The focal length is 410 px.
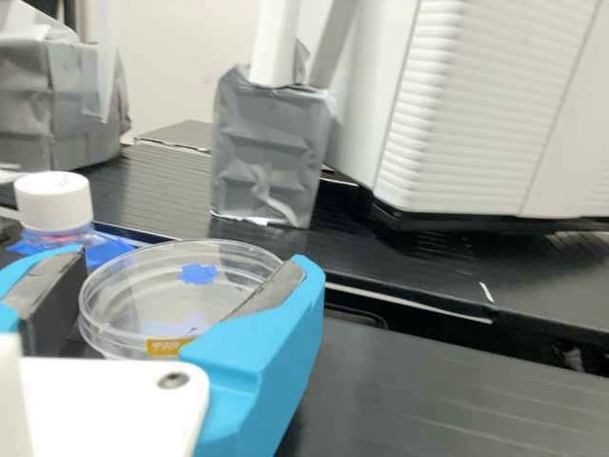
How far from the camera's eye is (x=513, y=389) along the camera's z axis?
0.649 feet

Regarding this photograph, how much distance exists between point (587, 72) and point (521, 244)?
15.7cm

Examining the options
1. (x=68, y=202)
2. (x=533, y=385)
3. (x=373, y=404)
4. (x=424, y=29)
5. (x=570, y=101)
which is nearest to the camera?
(x=373, y=404)

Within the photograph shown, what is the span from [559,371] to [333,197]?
281 millimetres

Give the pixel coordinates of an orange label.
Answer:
[166,345]

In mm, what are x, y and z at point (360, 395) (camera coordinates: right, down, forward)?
(22, 73, 182)

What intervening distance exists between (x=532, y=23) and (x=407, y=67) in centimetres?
8.7

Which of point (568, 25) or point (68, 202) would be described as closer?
point (68, 202)

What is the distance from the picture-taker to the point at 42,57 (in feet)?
1.13

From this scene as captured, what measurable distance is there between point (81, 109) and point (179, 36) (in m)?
0.60

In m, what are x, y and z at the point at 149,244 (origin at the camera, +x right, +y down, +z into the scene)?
(-0.121, 0.012, 0.318)

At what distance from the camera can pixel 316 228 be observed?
14.64 inches

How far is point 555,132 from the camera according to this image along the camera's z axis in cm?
34.1

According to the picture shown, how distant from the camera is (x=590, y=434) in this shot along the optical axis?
17.9 cm

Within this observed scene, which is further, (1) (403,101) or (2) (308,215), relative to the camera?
(2) (308,215)

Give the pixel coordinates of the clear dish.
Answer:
(104, 333)

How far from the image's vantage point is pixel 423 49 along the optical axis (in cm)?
29.4

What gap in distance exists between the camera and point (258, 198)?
0.36m

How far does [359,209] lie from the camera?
427 millimetres
